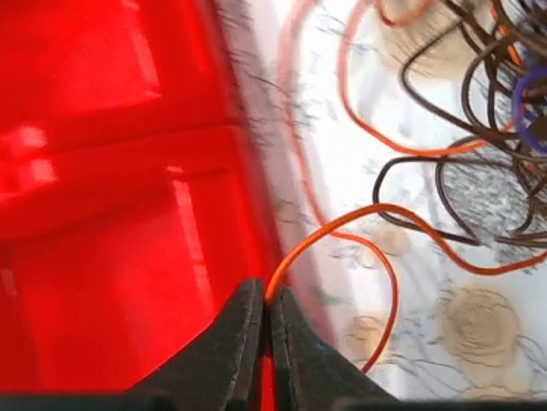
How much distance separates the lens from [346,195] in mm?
216

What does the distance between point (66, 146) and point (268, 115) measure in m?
0.081

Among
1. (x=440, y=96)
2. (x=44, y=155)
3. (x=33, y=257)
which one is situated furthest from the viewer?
(x=33, y=257)

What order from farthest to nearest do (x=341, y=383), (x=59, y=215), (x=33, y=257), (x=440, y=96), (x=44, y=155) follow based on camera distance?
(x=33, y=257) > (x=59, y=215) > (x=440, y=96) > (x=44, y=155) > (x=341, y=383)

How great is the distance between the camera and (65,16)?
26.9 centimetres

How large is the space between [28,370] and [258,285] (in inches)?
7.97

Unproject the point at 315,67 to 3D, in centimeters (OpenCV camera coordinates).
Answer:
(1.6, -5.2, 21.8)

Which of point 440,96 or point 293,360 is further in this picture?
point 440,96

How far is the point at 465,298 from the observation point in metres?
0.199

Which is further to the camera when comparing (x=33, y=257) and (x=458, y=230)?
(x=33, y=257)

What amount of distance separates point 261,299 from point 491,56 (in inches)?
4.62

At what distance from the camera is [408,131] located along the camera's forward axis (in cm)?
20.4

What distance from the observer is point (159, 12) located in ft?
0.653

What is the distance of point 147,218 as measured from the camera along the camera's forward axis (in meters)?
0.256

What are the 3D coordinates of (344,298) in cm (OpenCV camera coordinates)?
(2.7, 3.5, 21.9)

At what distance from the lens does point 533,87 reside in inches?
6.92

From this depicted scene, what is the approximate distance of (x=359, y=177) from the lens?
213mm

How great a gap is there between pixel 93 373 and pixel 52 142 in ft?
0.468

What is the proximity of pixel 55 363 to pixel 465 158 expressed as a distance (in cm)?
22.0

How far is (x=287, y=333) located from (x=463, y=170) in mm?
117

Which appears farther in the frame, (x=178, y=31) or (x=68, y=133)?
(x=178, y=31)

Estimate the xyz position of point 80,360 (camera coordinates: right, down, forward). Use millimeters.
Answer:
(-95, 76, 280)

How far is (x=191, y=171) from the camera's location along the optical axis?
0.193 m
